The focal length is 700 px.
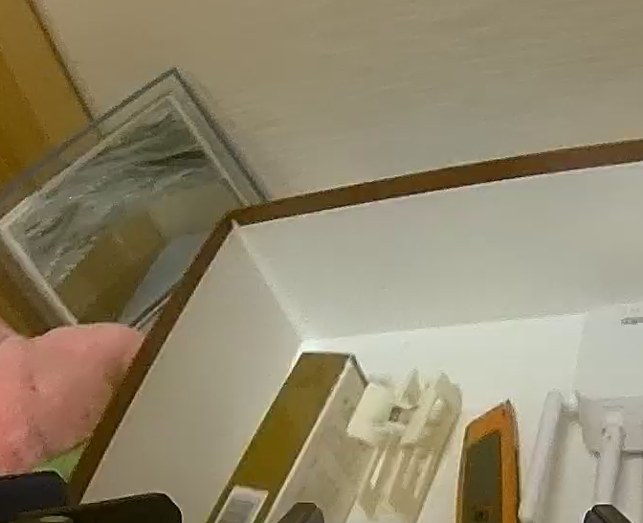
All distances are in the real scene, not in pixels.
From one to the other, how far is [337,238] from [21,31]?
0.38 metres

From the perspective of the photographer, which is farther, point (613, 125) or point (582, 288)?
point (613, 125)

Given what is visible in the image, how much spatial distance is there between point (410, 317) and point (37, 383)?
0.794 feet

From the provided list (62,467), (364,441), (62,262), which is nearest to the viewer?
(364,441)

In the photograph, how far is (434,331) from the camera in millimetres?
461

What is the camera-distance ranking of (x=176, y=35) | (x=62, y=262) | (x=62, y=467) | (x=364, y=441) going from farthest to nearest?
1. (x=176, y=35)
2. (x=62, y=262)
3. (x=62, y=467)
4. (x=364, y=441)

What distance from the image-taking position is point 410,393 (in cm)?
38.4

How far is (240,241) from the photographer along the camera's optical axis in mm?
462

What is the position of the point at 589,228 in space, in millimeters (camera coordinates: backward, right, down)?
(-375, 147, -20)

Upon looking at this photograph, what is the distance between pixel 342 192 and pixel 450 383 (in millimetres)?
127

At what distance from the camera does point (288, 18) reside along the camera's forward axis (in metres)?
0.56

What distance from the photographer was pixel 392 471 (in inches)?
14.25

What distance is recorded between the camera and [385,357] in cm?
46.2

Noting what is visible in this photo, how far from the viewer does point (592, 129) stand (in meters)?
0.54

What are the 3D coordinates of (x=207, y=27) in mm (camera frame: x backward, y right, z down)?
(-581, -101, -198)

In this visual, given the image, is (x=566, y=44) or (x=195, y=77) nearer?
(x=566, y=44)

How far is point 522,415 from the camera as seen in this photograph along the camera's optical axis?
37.6cm

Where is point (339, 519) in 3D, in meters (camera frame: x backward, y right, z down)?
(-0.361, 0.007, 0.135)

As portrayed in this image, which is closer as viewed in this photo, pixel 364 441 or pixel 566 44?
pixel 364 441

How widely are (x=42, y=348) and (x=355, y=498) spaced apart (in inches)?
8.92

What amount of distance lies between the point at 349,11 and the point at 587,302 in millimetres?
292

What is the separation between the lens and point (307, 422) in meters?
0.36
